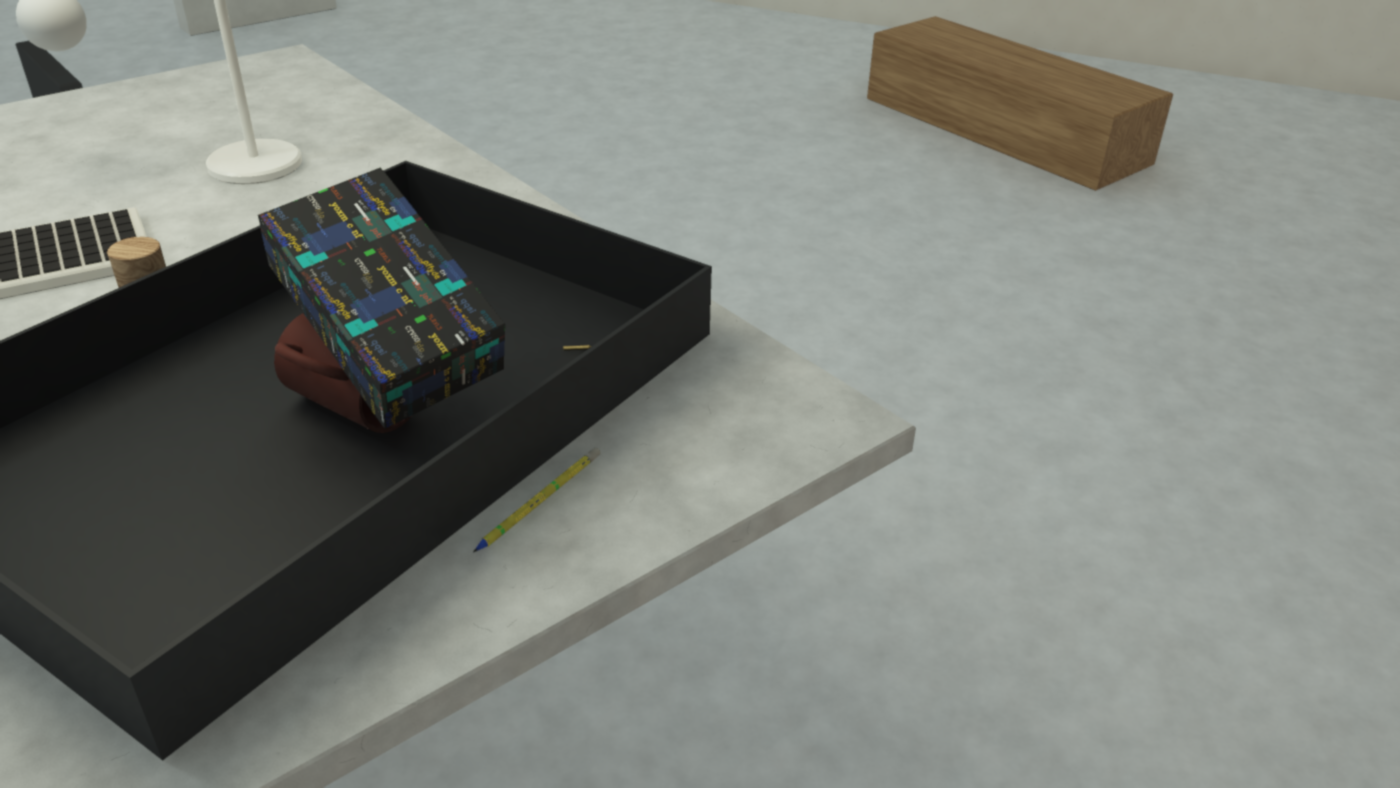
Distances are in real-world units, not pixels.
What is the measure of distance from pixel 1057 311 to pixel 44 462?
1.99 metres

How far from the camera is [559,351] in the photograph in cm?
106.6

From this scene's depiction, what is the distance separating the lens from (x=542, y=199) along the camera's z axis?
1336mm

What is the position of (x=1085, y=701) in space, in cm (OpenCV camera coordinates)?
(53.0, 42.3, 156.4)

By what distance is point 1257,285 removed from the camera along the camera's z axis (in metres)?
2.53

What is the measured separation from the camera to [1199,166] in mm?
3061

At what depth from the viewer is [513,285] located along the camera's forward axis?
3.820 feet

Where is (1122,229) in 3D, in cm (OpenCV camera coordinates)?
(101.9, -39.7, 274.3)

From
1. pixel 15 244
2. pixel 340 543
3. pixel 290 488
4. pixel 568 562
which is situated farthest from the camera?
pixel 15 244

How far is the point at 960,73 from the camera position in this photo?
3.11m

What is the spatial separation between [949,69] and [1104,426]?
1.42 meters

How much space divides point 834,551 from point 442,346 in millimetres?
1064

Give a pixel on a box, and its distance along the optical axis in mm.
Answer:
[383,295], 874 mm

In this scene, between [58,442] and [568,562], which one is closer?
[568,562]

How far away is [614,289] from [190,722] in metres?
0.58

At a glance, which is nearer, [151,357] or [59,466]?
[59,466]

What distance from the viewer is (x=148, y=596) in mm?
798

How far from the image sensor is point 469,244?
1.24m
